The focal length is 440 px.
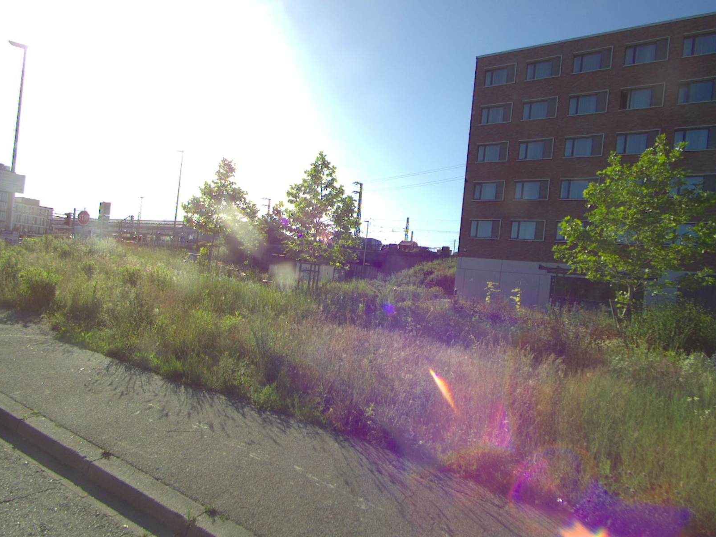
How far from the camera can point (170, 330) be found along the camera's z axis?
609 centimetres

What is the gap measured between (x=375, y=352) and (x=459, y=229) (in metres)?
31.5

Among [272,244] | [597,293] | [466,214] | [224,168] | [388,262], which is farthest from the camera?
[272,244]

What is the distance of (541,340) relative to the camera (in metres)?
8.81

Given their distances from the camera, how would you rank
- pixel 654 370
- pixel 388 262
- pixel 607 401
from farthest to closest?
pixel 388 262 > pixel 654 370 > pixel 607 401

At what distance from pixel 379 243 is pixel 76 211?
42.6 meters

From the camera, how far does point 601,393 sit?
4954mm

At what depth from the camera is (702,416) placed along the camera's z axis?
4.94 meters

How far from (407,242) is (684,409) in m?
57.8

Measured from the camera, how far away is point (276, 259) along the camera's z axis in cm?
7054

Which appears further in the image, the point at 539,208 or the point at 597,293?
the point at 539,208

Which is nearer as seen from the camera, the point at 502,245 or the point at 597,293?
the point at 597,293

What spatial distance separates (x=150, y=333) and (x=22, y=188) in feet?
53.3

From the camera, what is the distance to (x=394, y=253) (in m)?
57.9

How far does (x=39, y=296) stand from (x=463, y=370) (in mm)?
8002

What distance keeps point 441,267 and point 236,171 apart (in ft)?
102

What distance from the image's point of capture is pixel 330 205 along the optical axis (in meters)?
16.3

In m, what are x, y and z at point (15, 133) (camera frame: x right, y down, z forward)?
(-14.18, -5.38, 17.77)

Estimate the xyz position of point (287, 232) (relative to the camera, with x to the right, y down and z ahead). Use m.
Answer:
(-2.61, -1.28, 16.05)

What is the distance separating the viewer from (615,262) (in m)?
11.8

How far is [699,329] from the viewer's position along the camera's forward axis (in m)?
10.5

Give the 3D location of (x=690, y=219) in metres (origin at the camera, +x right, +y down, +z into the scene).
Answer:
(8.30, -1.16, 11.50)
